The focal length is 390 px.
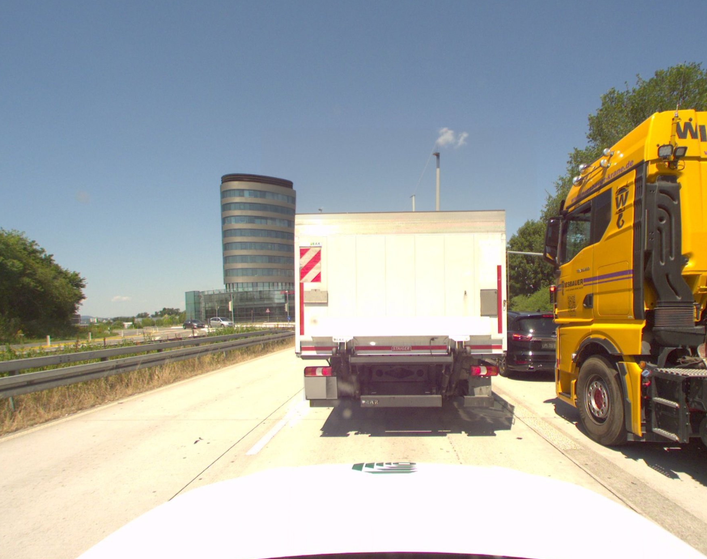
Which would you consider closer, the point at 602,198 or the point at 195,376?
the point at 602,198

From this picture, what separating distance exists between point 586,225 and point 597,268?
3.80 feet

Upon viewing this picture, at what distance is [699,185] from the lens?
3.89 metres

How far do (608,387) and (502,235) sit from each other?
2.08m

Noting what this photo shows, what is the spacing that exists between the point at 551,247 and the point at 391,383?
118 inches

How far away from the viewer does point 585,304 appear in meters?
4.76

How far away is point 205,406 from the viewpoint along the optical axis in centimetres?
687

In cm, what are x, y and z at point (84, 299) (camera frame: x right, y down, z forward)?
(-4208, 337, 6472)

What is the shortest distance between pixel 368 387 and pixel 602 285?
10.2ft

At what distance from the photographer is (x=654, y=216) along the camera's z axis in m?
3.84

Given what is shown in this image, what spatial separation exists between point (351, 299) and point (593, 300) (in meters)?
2.98

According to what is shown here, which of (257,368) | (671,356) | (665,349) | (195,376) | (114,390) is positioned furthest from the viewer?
(257,368)

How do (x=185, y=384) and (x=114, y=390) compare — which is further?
(x=185, y=384)

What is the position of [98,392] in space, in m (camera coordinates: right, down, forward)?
(-4.98, 2.21, 7.88)

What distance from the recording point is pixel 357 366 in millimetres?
6923

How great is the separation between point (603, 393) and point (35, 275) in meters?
44.2

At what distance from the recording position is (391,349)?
488 centimetres

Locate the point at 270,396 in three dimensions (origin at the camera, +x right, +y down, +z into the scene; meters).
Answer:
(-1.59, 2.26, 7.60)

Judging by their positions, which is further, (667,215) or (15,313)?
(15,313)

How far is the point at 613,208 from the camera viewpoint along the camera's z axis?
14.2 ft

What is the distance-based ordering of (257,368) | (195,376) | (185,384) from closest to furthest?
(185,384) → (195,376) → (257,368)

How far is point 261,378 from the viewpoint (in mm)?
9823

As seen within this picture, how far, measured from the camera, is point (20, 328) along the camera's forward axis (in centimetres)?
3241
